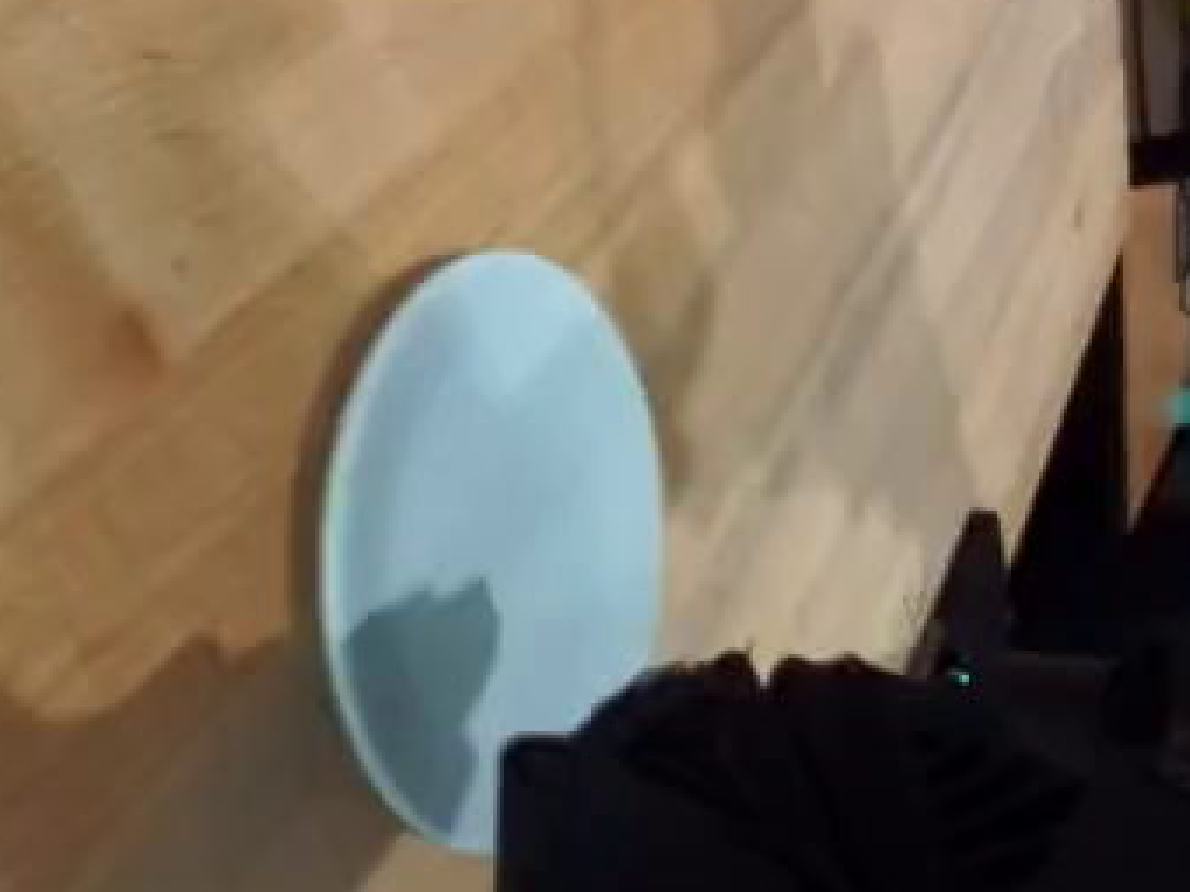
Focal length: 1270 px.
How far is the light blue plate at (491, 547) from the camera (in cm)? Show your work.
True size ≈ 11.4 cm
Edge pixels: (489, 253), (489, 851)
Size in the image = 851 - 253 = 598 px
Depth = focal length · true size / size in the image = 1270 · 11.4 / 598 = 24.2 cm
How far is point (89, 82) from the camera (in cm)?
16.9
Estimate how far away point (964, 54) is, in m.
0.496
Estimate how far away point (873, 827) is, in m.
0.149
